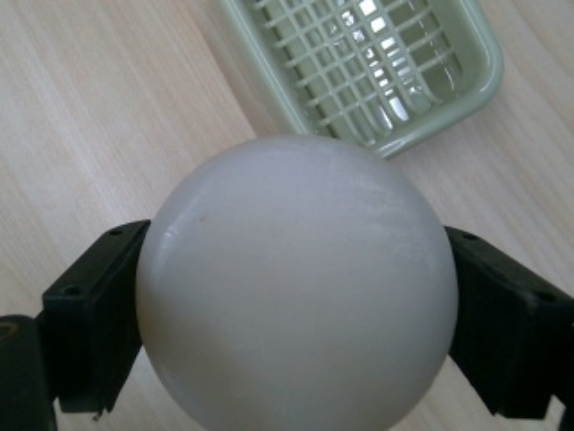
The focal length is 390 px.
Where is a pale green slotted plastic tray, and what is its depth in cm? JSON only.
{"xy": [375, 69], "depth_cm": 17.5}
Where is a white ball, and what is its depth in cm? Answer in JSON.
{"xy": [296, 279], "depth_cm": 7.1}
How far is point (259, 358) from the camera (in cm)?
7.3
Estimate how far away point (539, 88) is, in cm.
17.7
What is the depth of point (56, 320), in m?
0.07
